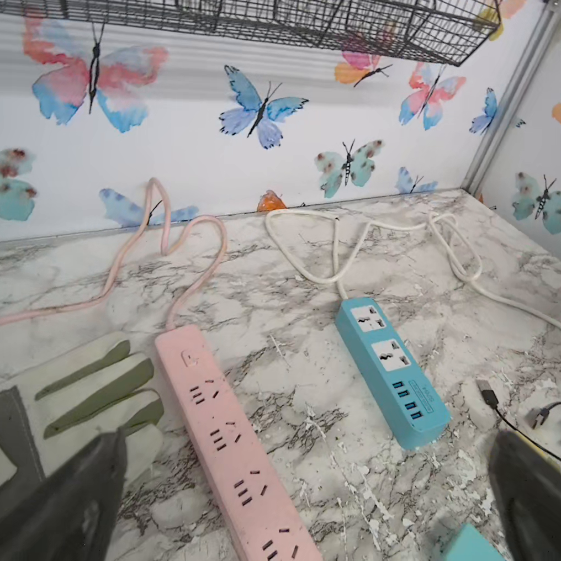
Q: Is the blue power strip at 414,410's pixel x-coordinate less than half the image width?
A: no
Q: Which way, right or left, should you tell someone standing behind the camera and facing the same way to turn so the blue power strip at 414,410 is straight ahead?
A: right
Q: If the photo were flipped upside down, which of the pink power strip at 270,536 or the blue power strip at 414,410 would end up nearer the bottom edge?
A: the blue power strip
